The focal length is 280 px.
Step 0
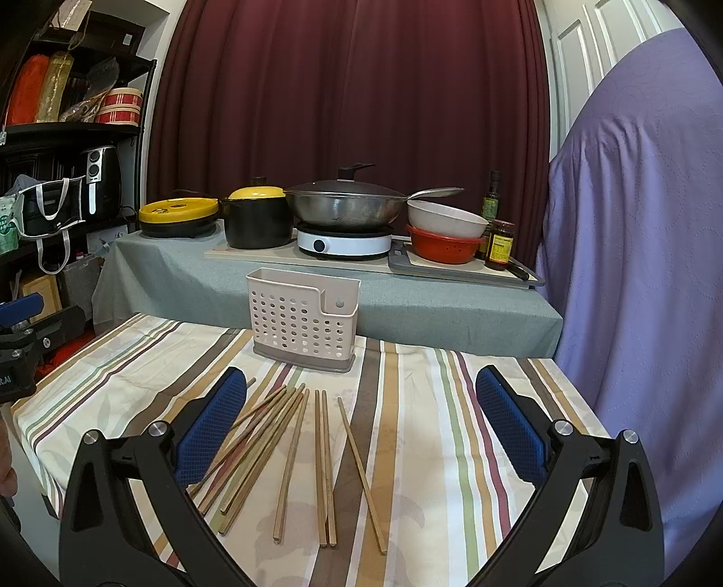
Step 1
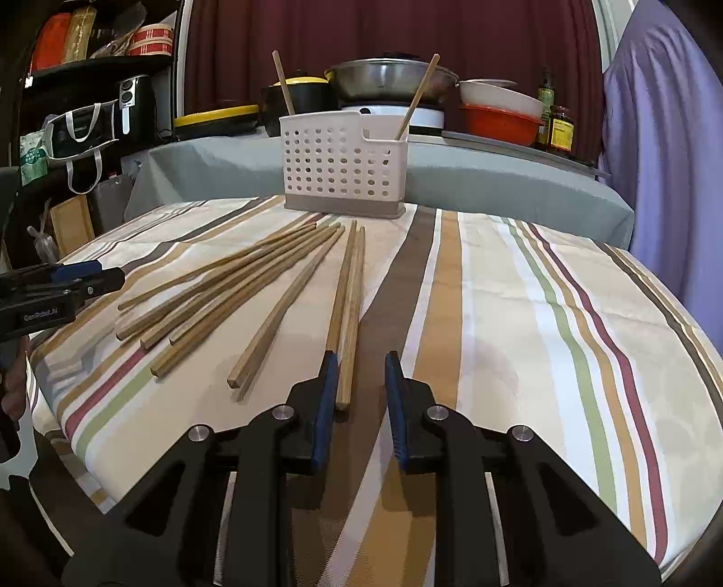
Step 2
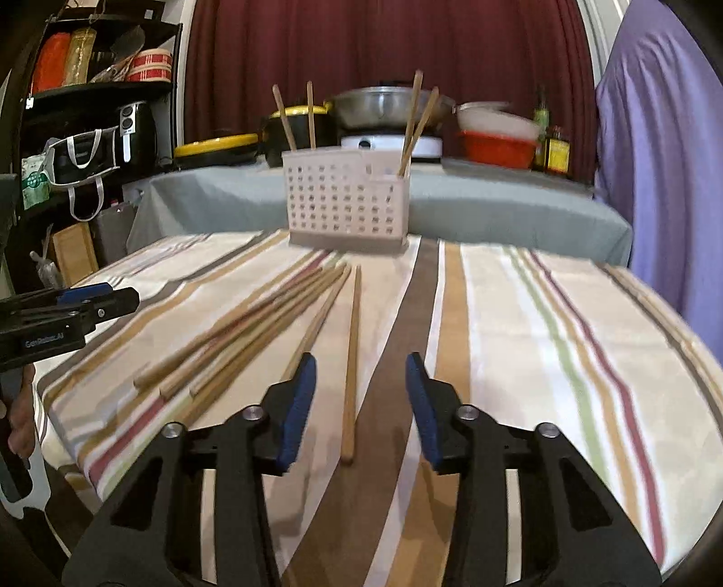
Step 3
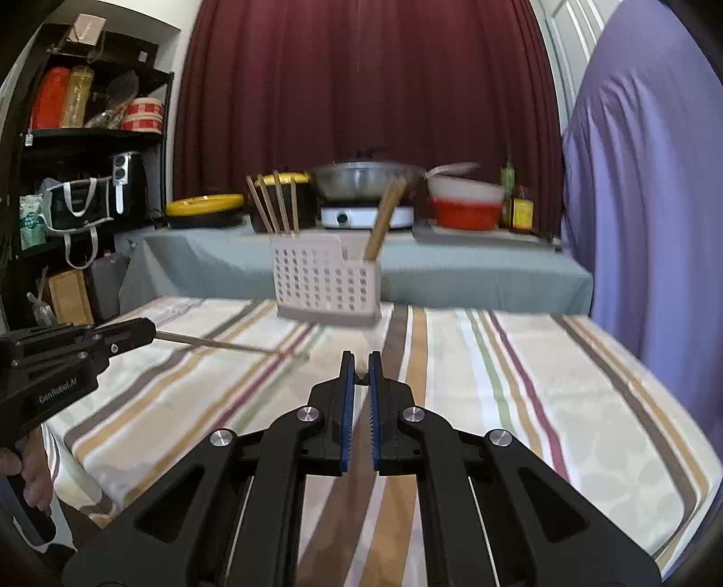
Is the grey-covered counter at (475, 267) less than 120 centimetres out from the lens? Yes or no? yes
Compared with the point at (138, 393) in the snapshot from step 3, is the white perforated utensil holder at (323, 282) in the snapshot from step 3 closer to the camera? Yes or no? no
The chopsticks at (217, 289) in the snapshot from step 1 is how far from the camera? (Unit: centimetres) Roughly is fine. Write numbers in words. twenty centimetres
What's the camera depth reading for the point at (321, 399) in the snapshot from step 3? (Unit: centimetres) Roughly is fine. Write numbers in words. nine centimetres
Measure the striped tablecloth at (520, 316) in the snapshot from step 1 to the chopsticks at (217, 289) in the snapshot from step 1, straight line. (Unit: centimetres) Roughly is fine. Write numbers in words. twenty-three centimetres
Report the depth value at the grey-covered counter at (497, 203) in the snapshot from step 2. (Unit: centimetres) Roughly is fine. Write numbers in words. forty-five centimetres
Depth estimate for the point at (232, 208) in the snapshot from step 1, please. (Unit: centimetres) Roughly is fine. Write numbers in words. forty-four centimetres
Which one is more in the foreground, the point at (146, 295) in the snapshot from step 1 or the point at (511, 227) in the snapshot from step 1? the point at (146, 295) in the snapshot from step 1
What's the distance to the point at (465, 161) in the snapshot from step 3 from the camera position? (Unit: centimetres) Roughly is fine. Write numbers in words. ninety-five centimetres
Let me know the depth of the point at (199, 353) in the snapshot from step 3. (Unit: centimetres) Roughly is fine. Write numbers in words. thirty-five centimetres
